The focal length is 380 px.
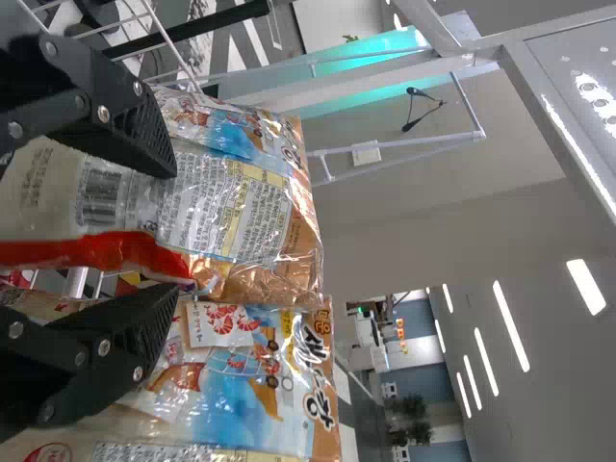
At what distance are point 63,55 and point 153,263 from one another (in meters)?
0.10

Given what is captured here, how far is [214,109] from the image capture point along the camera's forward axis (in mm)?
238

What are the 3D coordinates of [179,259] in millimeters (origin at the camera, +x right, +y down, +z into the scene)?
(-64, 15, 184)

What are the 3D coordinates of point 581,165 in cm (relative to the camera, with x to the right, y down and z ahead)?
(15.9, -3.8, 22.2)

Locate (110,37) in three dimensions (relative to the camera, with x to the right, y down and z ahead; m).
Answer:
(-1.018, -0.969, 1.892)

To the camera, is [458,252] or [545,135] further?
[458,252]

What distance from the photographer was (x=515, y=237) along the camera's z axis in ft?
5.38

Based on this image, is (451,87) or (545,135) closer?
(545,135)

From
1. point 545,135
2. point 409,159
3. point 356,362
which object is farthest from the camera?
point 356,362

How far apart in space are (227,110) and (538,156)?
152.1 centimetres

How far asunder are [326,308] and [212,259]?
0.07m

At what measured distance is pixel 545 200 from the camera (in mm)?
1467

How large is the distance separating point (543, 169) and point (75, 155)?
1.58m

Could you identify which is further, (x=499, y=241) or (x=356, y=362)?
(x=356, y=362)

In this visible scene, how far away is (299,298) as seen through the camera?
0.20 meters

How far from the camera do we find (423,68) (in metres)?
0.30

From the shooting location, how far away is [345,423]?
545.7cm

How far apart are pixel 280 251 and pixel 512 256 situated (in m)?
1.82

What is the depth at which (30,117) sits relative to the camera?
0.09 metres

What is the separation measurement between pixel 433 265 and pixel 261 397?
1694 mm

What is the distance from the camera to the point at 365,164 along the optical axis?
1552 mm

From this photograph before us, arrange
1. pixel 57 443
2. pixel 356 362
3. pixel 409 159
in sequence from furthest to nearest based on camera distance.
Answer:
pixel 356 362 > pixel 409 159 > pixel 57 443

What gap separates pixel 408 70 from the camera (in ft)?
0.99
